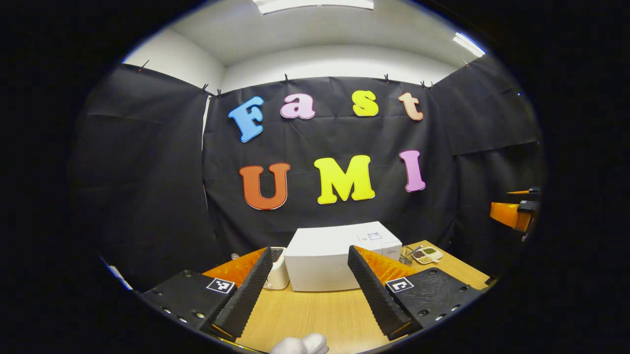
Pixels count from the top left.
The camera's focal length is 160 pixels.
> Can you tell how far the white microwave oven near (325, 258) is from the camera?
42.6cm
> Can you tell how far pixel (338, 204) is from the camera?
88.2cm
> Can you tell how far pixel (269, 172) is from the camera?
88.4cm
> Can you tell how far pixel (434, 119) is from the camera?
81.4cm
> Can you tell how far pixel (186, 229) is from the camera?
62.3cm
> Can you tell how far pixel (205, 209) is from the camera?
77.1cm
